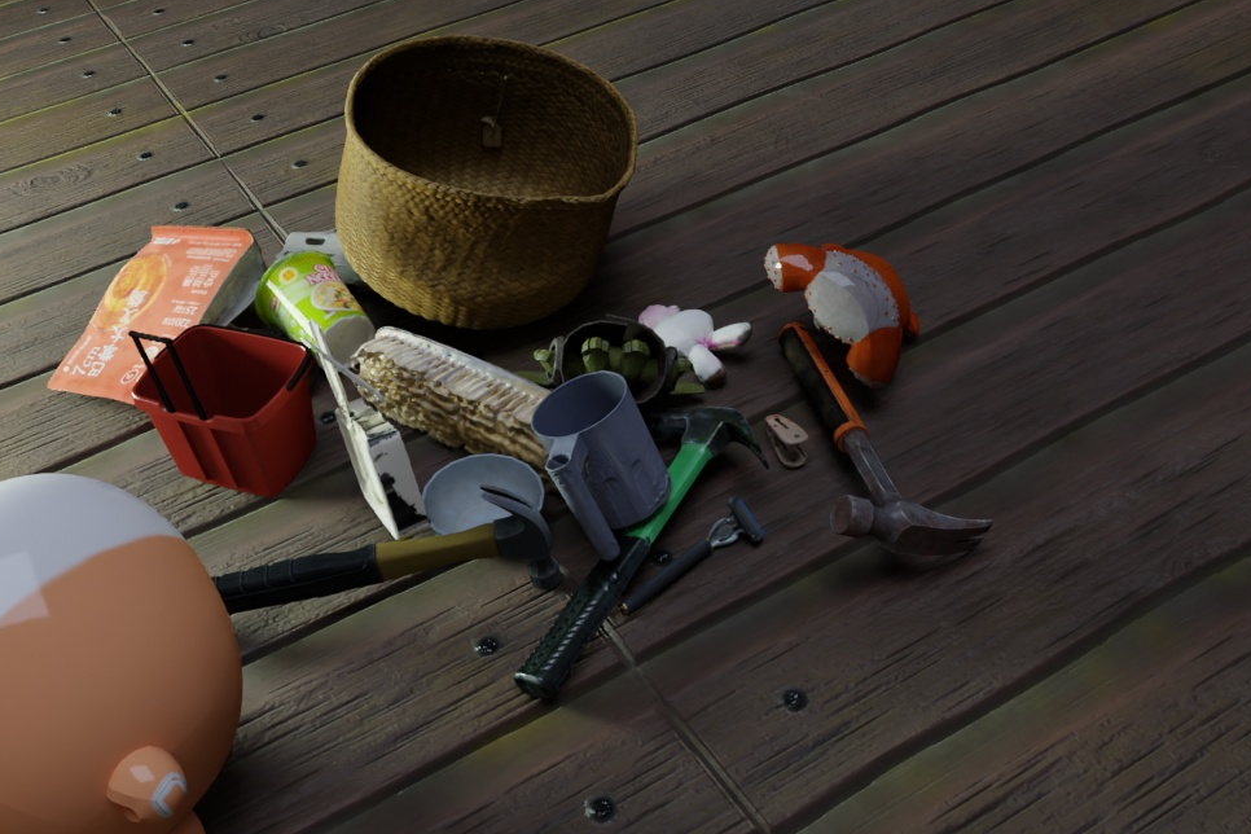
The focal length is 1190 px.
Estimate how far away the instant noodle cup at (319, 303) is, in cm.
123.7
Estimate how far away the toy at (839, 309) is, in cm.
112.7
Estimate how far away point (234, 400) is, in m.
1.015
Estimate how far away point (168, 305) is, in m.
1.212
